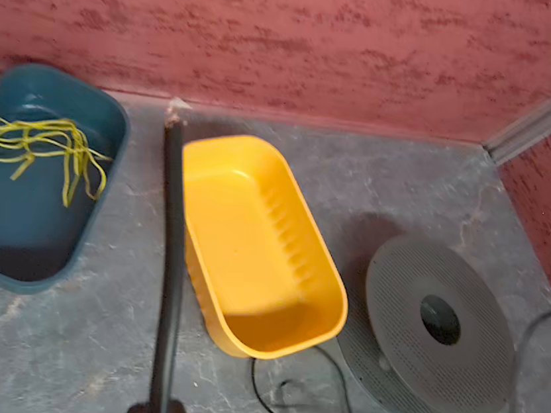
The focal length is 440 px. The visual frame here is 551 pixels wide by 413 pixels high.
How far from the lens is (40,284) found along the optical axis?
0.380 m

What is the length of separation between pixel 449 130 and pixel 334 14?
40.5cm

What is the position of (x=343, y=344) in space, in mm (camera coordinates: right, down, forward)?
(73, 156, 606)

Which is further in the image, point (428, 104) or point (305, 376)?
point (428, 104)

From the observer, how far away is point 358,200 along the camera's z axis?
731mm

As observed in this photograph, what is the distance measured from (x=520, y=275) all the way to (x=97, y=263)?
2.153 ft

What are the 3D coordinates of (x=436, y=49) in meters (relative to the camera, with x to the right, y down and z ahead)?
(0.212, -0.209, 0.698)

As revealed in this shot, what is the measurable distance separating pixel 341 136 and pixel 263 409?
425 millimetres

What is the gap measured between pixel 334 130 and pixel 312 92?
3.50 inches

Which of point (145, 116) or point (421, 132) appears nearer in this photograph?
point (145, 116)

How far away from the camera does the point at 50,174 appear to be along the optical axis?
0.485 metres

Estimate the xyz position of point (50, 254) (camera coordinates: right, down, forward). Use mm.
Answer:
(-246, 51, 450)

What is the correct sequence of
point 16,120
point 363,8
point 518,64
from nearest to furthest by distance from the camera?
point 16,120
point 363,8
point 518,64

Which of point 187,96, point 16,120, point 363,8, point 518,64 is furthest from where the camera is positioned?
point 518,64

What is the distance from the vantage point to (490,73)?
2.567 feet

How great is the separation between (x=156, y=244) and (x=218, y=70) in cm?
25.2

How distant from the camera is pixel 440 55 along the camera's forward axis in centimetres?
71.2

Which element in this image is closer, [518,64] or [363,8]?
[363,8]

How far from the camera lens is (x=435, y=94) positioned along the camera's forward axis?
0.796 meters

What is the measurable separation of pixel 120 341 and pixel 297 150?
0.384 meters

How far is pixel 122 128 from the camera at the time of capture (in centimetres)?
50.6

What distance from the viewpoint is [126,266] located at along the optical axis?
1.635ft

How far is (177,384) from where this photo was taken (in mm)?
475
